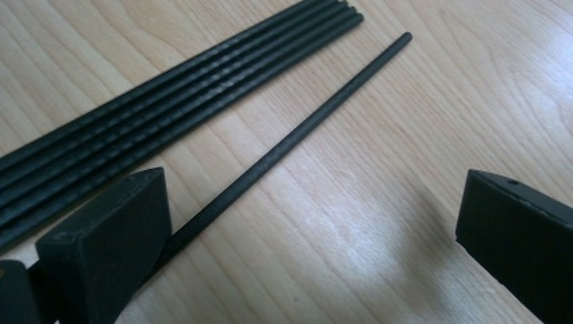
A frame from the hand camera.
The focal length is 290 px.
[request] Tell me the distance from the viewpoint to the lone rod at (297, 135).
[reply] Looks like 10.7 cm.
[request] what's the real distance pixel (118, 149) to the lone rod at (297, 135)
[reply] approx 6.2 cm
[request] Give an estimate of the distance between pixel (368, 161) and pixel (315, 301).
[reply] I'd say 5.1 cm.
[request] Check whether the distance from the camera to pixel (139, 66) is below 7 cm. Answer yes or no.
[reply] no
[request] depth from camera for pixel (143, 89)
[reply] Somewhere near 10.6 cm.
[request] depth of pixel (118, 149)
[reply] I'd say 9.8 cm.
